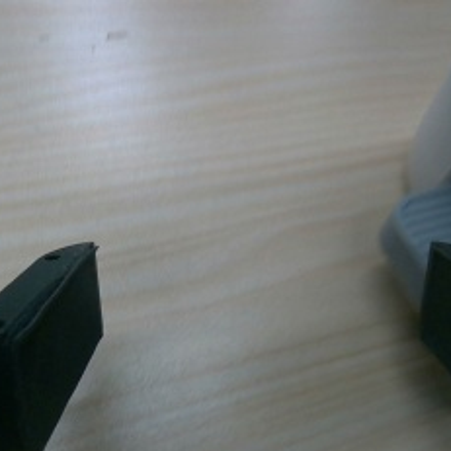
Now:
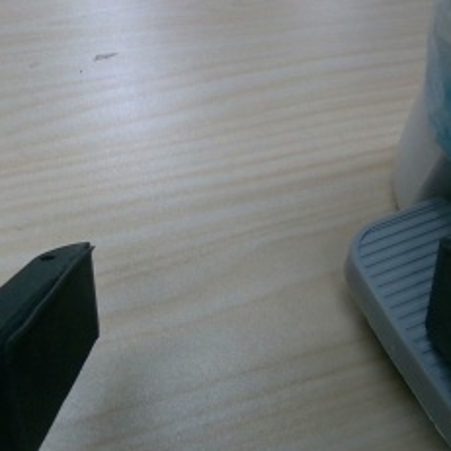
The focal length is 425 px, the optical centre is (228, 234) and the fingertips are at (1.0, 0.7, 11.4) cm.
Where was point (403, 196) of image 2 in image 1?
[420, 187]
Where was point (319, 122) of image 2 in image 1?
[331, 113]
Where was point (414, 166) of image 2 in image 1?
[435, 160]
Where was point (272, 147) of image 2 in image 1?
[287, 136]
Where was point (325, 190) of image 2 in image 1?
[341, 179]
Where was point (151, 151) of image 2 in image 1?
[166, 134]
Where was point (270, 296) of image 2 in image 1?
[295, 279]
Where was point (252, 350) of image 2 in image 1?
[276, 331]
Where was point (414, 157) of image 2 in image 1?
[435, 151]
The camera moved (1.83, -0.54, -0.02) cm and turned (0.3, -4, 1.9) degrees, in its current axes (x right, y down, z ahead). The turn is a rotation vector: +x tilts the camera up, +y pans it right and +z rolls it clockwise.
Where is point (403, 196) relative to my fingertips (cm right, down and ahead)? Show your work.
In image 1: (420, 187)
Lens distortion: small
With the camera's turn undone = (420, 187) rotated by (-0.3, 4, -1.9) degrees = (455, 181)
Shift in x = 455 − 403 = 52 px
Pixels from centre = 455 − 228 = 227 px
Depth = (focal length × move right − pixels from centre × move ahead) ÷ shift = (425 × 1.83 − 227 × (-0.02)) ÷ 52 = (777.75 − (-4.54)) ÷ 52 = 782.29 ÷ 52 = 15.0 cm
Right of the camera = (x − centre x) × depth ÷ focal length = (403 − 228) × 15.0 ÷ 425 = 6.2 cm
Down from the camera = (y − centre y) × depth ÷ focal length = (196 − 234) × 15.0 ÷ 425 = -1.3 cm
Offset = (right, down, depth) − fingertips = (6.2, -1.3, 15.0) − (1.0, 0.7, 11.4) = (5.2, -2.0, 3.6) cm
If I closed now, would that point be between the fingertips? no
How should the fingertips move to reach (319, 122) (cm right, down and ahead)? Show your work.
In image 1: (331, 113)
Lens distortion: small
With the camera's turn undone = (331, 113) rotated by (-0.3, 4, -1.9) degrees = (359, 109)
Shift in x = 359 − 319 = 40 px
Pixels from centre = 359 − 228 = 131 px
Depth = (focal length × move right − pixels from centre × move ahead) ÷ shift = (425 × 1.83 − 131 × (-0.02)) ÷ 40 = (777.75 − (-2.62)) ÷ 40 = 780.37 ÷ 40 = 19.5 cm
Right of the camera = (x − centre x) × depth ÷ focal length = (319 − 228) × 19.5 ÷ 425 = 4.2 cm
Down from the camera = (y − centre y) × depth ÷ focal length = (122 − 234) × 19.5 ÷ 425 = -5.1 cm
Offset = (right, down, depth) − fingertips = (4.2, -5.1, 19.5) − (1.0, 0.7, 11.4) = (3.2, -5.8, 8.1) cm
If I closed now, would that point be between the fingertips? no
